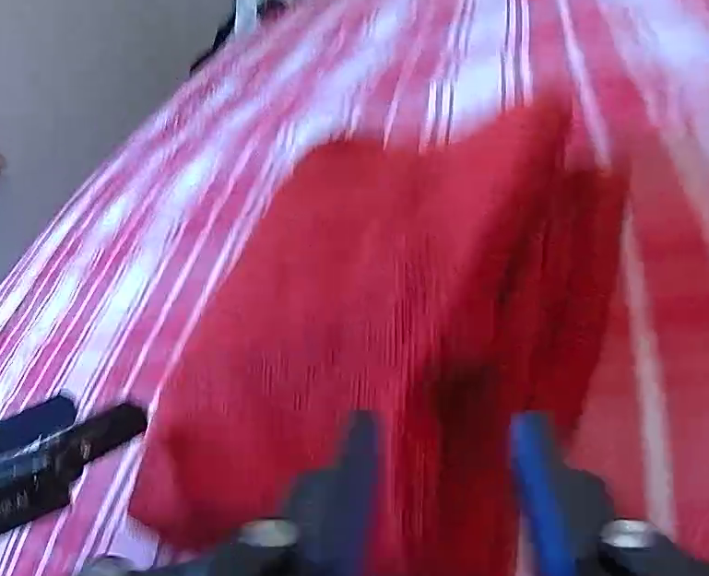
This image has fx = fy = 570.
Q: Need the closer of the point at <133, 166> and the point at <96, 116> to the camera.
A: point at <133, 166>
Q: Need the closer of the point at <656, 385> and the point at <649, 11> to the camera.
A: point at <656, 385>
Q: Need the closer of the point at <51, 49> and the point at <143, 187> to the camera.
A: point at <143, 187>
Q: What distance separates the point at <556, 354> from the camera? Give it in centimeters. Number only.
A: 20.1
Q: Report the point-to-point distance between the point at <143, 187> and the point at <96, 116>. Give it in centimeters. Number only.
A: 137.0
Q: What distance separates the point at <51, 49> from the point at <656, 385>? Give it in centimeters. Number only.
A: 206.7
